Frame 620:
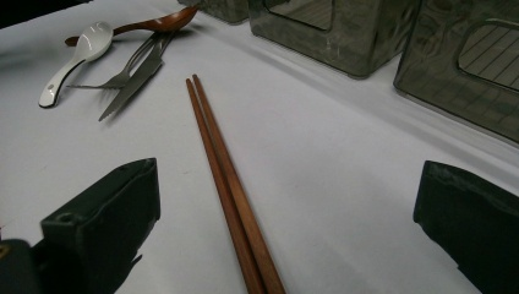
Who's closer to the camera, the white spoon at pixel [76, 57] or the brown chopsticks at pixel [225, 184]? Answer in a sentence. When the white spoon at pixel [76, 57] and the brown chopsticks at pixel [225, 184] are compared by distance to the camera, the closer is the brown chopsticks.
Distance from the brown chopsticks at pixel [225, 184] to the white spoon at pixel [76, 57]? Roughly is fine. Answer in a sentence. The distance from the white spoon at pixel [76, 57] to the brown chopsticks at pixel [225, 184] is 10 in.
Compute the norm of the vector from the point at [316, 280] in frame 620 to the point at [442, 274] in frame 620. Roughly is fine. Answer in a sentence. The estimated distance from the point at [442, 274] in frame 620 to the point at [316, 280] in frame 620 is 2 in.
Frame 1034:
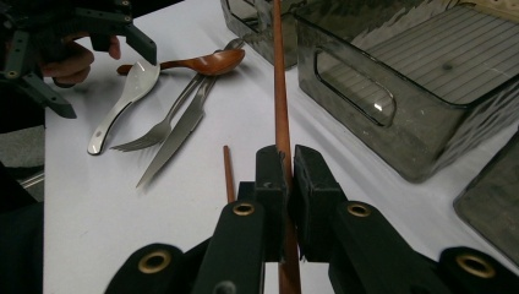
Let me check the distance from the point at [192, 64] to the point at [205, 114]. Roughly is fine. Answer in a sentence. The estimated distance from the point at [205, 114] to the point at [192, 64] is 3 in.
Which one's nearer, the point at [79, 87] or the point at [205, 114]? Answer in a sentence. Of the two, the point at [79, 87] and the point at [205, 114], the one nearest the camera is the point at [205, 114].
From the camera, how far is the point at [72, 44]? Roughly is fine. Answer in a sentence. From the lens, the point at [72, 44] is about 11 in away.
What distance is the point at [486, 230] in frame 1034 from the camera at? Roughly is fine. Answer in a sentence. The picture puts the point at [486, 230] in frame 1034 at a depth of 6 in.
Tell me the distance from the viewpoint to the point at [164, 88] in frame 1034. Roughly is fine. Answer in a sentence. The camera is separated from the point at [164, 88] in frame 1034 by 12 in.
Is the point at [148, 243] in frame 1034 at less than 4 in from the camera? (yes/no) No
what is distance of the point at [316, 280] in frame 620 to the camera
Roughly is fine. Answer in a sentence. In camera coordinates, the point at [316, 280] in frame 620 has a depth of 5 in.
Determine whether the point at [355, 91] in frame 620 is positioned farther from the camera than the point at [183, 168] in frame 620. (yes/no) Yes
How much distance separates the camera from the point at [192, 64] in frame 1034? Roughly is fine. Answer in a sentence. The point at [192, 64] in frame 1034 has a depth from the camera of 12 in.
